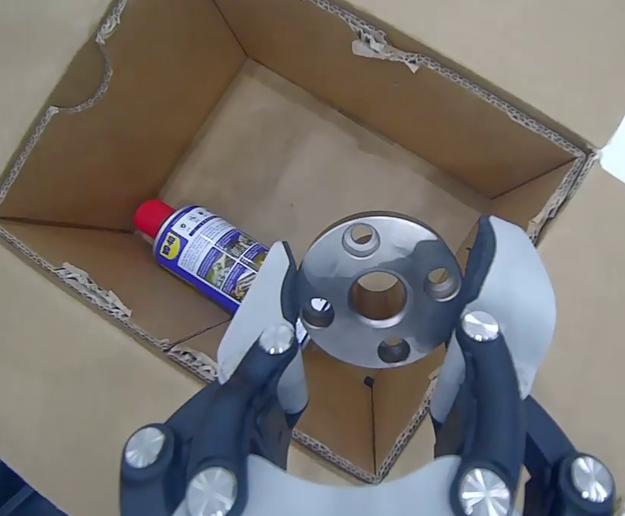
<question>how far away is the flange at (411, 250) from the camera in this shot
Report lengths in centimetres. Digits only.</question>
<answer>10.3</answer>
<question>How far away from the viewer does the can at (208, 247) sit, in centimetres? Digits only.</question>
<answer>31.4</answer>
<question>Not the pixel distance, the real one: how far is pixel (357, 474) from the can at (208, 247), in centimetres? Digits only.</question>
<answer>20.4</answer>
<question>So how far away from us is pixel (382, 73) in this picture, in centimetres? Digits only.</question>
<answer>24.3</answer>
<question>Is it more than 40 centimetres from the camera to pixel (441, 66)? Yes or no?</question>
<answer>no</answer>
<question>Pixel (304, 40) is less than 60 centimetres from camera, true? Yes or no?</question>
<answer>yes</answer>
